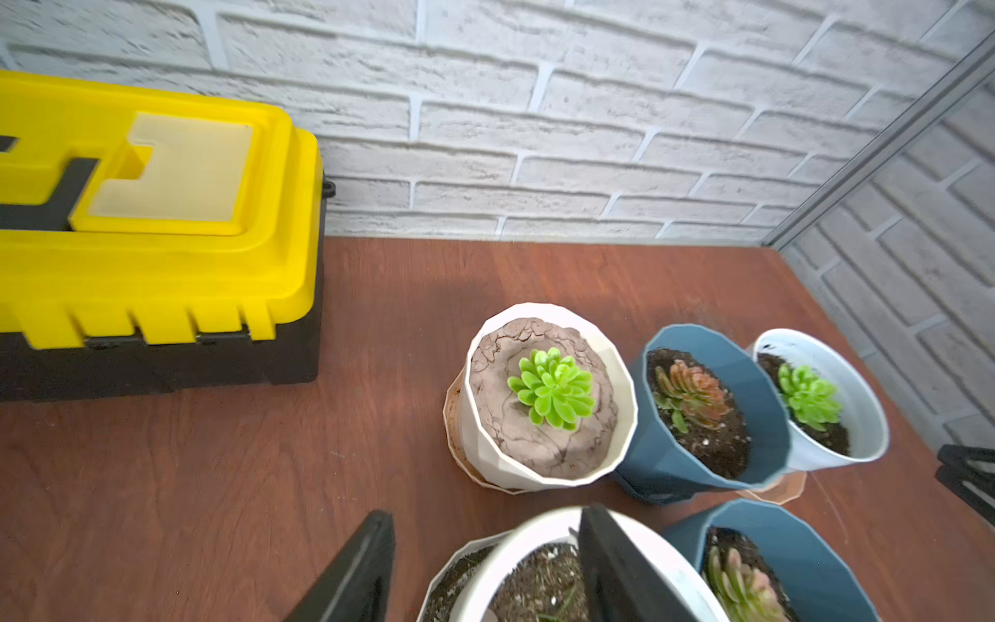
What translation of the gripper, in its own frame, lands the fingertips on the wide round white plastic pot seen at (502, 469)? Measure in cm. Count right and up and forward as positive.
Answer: [0.9, -10.9, 11.2]
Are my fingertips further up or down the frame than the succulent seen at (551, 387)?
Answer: Down
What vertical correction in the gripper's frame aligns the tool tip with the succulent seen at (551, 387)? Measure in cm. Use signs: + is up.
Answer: -7.2
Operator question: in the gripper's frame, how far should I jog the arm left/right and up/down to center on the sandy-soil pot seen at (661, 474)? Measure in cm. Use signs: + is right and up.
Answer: [14.5, -15.3]
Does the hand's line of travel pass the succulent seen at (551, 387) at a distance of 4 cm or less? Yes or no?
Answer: No
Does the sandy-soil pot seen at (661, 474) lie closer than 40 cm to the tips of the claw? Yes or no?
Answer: Yes
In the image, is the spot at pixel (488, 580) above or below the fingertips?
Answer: Below
